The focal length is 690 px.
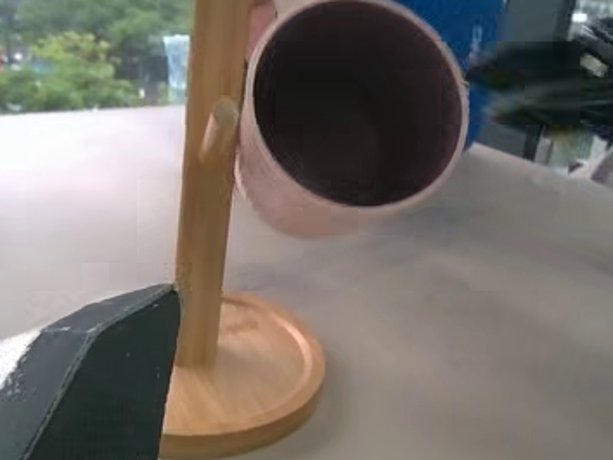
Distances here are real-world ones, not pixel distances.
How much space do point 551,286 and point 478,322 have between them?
8.9 centimetres

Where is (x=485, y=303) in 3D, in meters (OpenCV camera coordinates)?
(0.113, 0.046, 0.419)

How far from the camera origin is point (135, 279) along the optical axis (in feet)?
1.26

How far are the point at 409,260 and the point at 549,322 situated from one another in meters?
0.10

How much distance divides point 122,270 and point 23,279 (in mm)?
51

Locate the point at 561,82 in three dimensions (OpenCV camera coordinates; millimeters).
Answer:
(154, -89, 404)

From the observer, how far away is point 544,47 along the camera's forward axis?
41.0cm

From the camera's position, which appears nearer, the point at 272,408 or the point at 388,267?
the point at 272,408

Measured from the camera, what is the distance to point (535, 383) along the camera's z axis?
342 millimetres

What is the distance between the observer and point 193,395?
283 mm

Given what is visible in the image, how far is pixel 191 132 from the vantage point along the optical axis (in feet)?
0.83

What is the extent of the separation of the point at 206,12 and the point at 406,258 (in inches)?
10.43

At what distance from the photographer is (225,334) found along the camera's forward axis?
0.33m

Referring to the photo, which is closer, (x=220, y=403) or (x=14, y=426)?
(x=14, y=426)

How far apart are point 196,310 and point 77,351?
8.56 inches

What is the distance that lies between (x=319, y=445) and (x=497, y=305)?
18.5 centimetres

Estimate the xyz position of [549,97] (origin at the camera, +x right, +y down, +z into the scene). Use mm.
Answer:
(148, -81, 410)

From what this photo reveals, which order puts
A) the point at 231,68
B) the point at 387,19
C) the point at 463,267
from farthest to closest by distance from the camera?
the point at 463,267 → the point at 387,19 → the point at 231,68

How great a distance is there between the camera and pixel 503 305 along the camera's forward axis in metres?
0.42

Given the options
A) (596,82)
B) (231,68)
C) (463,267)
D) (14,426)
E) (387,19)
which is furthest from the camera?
(463,267)

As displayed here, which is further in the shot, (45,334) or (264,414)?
(264,414)

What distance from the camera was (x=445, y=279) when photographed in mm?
444

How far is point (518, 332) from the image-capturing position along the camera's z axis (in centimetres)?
38.9
